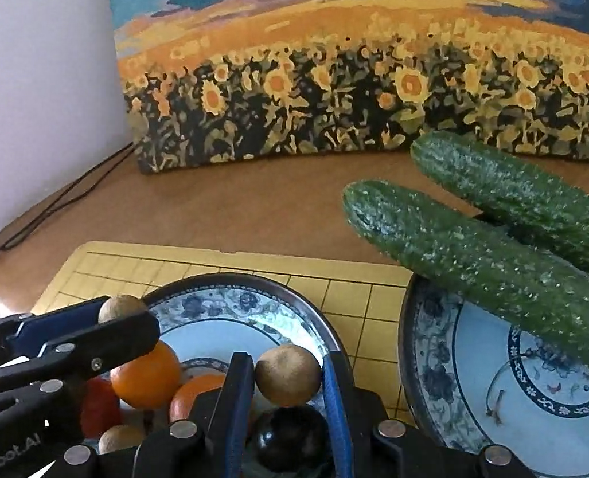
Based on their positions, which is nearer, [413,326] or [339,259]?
[413,326]

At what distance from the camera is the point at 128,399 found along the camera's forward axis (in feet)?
0.437

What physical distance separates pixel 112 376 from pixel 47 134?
1.263ft

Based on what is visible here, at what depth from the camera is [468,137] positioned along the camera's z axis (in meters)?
0.259

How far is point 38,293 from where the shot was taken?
25.0cm

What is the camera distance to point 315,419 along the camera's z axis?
0.115 metres

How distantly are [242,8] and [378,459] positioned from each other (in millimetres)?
320

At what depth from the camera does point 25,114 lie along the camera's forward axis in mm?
333

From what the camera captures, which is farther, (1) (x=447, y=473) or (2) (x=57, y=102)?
(2) (x=57, y=102)

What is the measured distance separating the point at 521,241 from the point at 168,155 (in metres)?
0.312

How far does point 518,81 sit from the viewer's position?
22.6 cm

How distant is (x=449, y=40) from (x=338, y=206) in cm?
16.6

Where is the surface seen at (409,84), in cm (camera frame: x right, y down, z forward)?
(9.2, -12.6, 25.5)

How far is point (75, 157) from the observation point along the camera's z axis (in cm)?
39.5

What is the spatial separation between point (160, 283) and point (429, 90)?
0.820 feet

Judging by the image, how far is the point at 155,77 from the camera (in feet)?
0.981

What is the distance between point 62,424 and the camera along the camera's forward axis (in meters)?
0.063

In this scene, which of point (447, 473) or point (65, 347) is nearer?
point (447, 473)

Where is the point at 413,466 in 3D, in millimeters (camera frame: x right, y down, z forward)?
(26, 48, 60)

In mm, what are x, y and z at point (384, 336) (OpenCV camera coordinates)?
(44, 46, 162)

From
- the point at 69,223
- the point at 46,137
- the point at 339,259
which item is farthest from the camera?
the point at 46,137

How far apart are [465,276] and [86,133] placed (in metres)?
0.450

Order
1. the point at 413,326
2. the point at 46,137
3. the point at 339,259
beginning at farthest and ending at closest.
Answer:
the point at 46,137, the point at 339,259, the point at 413,326
